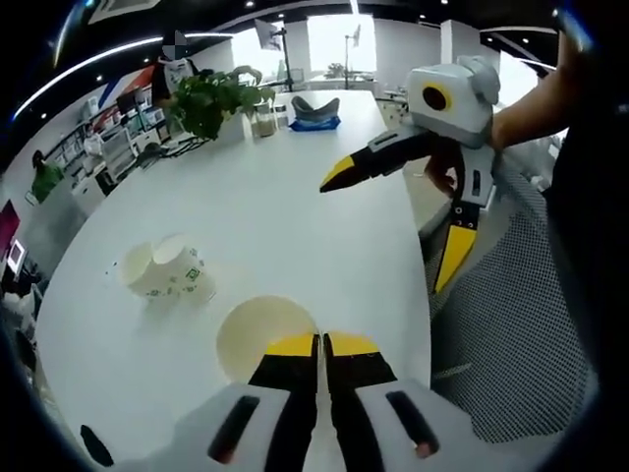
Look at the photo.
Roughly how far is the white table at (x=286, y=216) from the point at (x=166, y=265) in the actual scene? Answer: 0.212 meters
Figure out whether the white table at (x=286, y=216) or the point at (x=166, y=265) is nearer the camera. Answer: the point at (x=166, y=265)
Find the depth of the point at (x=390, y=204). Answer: 0.360 meters
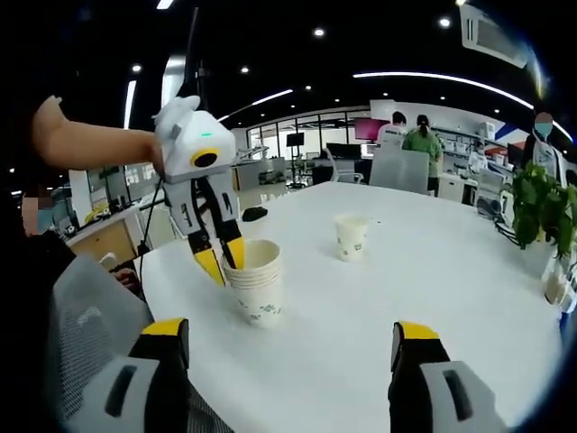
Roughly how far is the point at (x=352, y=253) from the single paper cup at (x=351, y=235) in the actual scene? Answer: 0.042 meters
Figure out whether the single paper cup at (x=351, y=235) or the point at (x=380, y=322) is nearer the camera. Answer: the point at (x=380, y=322)
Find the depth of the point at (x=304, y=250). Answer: 0.440 meters
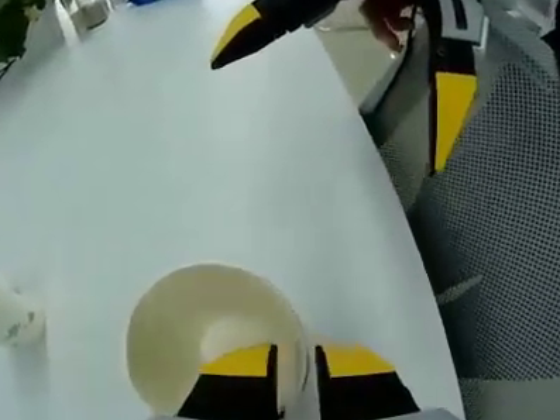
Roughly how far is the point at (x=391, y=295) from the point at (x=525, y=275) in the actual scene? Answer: 0.130 meters
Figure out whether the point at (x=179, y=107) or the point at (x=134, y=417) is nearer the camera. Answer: the point at (x=134, y=417)
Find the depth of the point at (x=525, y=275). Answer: 0.191 meters
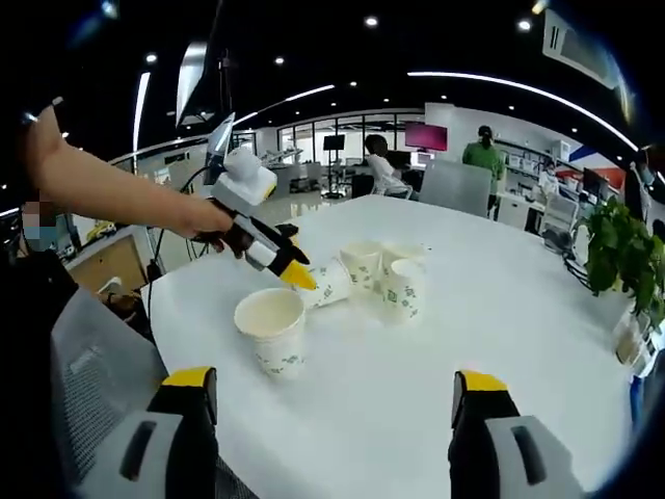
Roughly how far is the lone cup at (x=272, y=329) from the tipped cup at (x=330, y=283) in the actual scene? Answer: 0.146 meters
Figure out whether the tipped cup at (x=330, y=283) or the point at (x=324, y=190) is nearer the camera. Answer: the tipped cup at (x=330, y=283)
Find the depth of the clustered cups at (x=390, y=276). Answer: 0.297 meters
